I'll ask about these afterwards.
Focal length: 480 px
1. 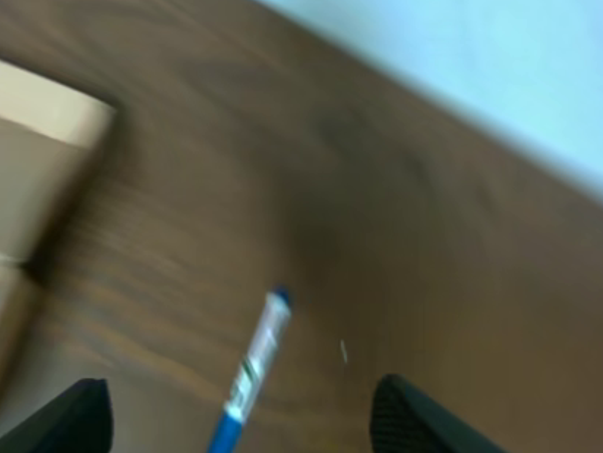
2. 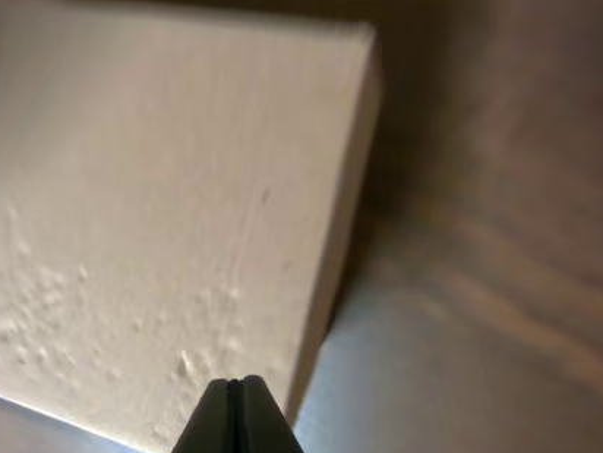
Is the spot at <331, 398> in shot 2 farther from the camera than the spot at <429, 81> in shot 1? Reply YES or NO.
NO
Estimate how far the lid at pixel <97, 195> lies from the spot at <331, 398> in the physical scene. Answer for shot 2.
17.2 centimetres
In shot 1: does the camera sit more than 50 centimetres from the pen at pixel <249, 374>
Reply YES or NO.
NO
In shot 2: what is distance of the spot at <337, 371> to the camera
25.8 centimetres
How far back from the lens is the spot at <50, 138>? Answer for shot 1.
32.7 centimetres
